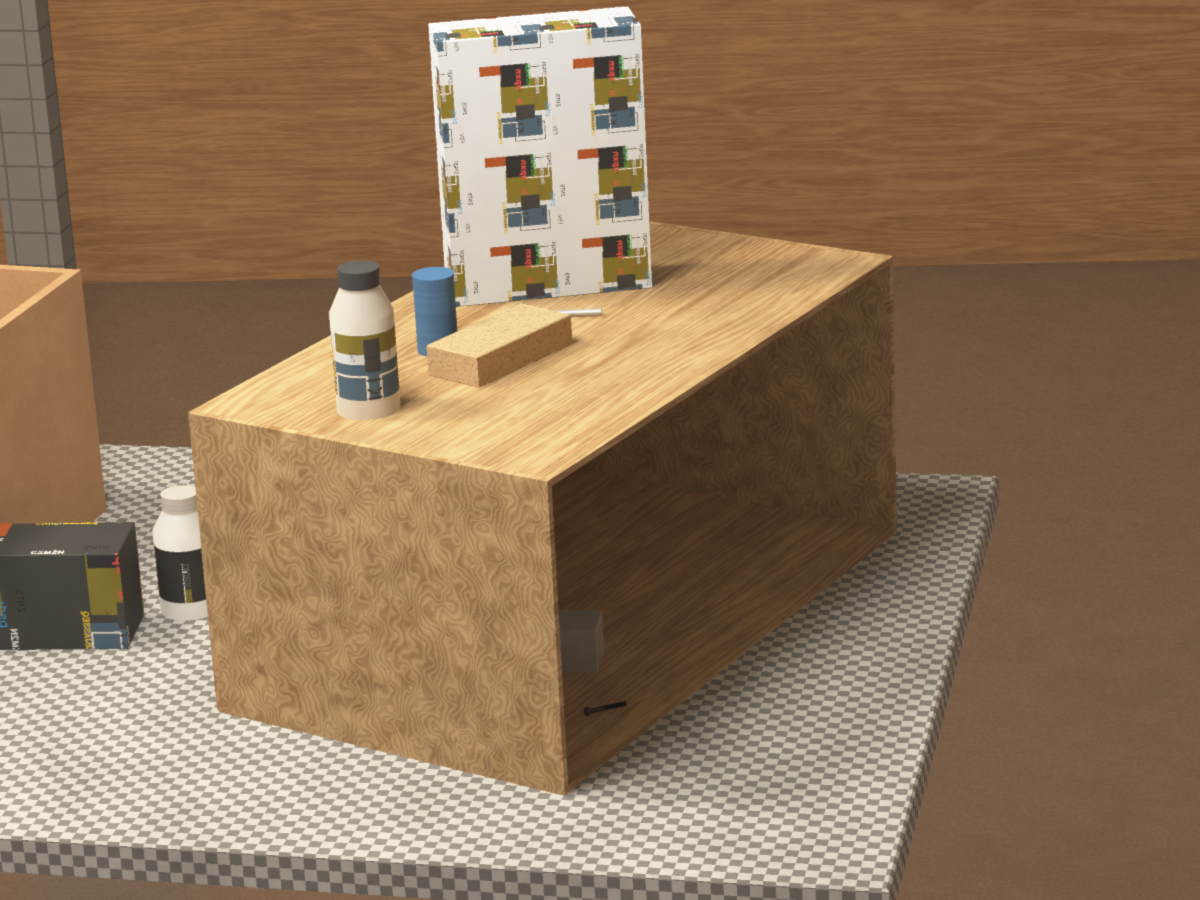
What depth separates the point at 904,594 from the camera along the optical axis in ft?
9.027

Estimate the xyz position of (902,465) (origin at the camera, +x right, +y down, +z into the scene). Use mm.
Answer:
(428, 22, 4885)

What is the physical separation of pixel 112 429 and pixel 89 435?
2229mm

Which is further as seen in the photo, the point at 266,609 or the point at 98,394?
the point at 98,394

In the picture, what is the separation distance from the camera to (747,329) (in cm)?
263.4

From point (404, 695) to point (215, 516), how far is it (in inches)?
7.68

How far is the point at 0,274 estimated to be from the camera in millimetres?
2926

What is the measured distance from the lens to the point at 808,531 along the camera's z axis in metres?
2.865

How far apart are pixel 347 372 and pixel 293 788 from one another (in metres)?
0.302

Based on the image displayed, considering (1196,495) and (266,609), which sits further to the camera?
(1196,495)

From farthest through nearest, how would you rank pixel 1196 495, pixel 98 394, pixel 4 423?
pixel 98 394 → pixel 1196 495 → pixel 4 423

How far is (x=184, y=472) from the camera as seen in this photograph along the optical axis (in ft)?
10.059

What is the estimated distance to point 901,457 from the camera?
16.118 ft

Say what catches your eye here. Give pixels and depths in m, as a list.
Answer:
- cube (581,639): 2.623 m

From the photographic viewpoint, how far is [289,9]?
560.0 cm

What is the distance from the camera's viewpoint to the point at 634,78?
8.753 ft

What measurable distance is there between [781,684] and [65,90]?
3323 millimetres

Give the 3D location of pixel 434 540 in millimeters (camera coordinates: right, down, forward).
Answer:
(-117, 64, 2438)
